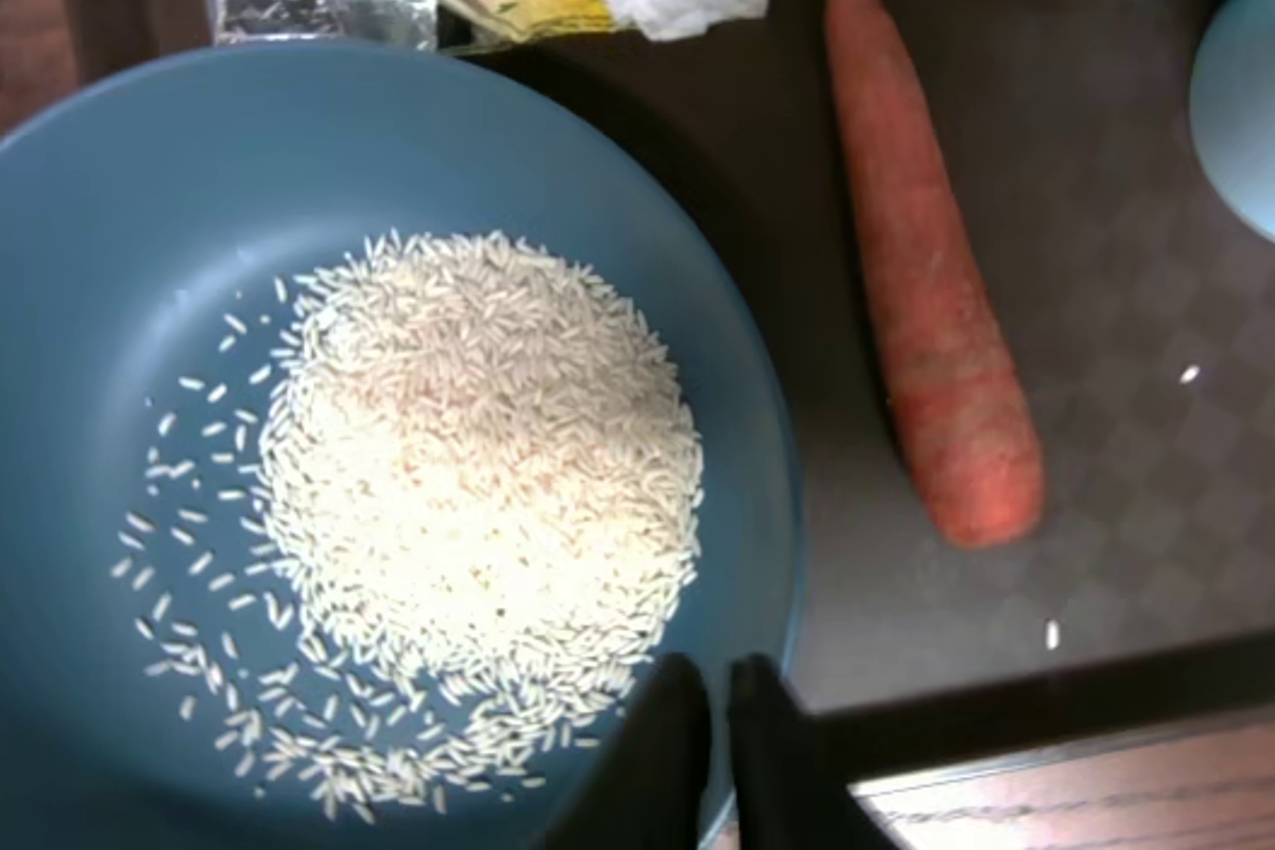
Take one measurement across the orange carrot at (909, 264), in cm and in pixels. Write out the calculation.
Real span ~ 2.3 cm
Opposite edges: (866, 278), (970, 245)
Span in the image = sqrt((970 - 866)**2 + (278 - 245)**2) = 109 px
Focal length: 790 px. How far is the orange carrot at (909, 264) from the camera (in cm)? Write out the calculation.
Distance = focal length * real span / span in the image = 790 * 2.3 / 109 = 16.7 cm
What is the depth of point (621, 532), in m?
0.189
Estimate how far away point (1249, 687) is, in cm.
17.4
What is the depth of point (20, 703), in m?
0.178
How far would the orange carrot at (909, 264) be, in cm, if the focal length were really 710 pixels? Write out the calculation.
Distance = focal length * real span / span in the image = 710 * 2.3 / 109 = 15.0 cm
